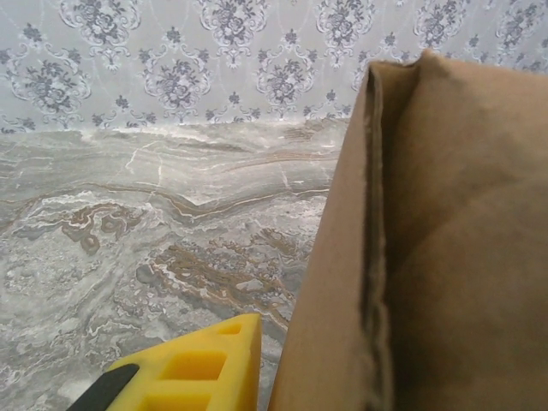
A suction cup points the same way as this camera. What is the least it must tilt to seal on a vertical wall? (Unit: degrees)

42

